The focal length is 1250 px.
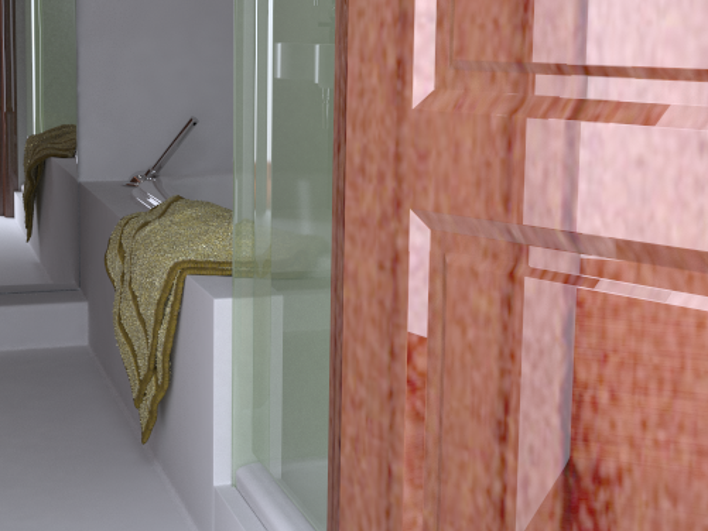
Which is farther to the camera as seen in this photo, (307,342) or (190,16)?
(190,16)

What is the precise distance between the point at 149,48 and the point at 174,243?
4.62ft

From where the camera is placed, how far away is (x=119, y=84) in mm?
3756

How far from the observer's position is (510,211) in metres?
1.04

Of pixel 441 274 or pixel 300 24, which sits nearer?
pixel 441 274

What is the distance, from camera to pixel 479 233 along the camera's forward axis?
1072 millimetres

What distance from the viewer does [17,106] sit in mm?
3655

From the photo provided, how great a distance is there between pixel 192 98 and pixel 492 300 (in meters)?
2.88

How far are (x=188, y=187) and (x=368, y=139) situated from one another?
2.52 metres

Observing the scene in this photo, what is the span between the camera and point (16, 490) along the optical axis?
2517 millimetres

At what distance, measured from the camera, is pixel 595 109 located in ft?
3.18

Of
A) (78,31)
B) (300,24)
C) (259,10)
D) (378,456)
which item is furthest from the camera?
(78,31)

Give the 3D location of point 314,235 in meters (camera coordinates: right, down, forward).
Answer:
(-0.06, -0.04, 1.78)

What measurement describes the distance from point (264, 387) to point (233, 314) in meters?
0.14

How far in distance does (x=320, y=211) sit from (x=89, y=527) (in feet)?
2.98

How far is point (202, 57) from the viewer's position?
3821mm

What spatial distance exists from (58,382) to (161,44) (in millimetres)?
1090

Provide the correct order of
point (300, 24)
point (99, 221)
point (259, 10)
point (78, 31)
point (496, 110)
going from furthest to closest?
point (78, 31) > point (99, 221) > point (259, 10) > point (300, 24) > point (496, 110)

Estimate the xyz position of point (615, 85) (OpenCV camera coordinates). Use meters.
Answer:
(0.20, -0.14, 0.96)

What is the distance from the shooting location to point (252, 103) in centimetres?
206

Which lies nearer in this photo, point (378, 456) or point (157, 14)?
point (378, 456)

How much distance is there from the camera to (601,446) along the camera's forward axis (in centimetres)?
100

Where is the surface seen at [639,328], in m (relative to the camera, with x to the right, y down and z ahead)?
(0.22, 0.05, 0.96)
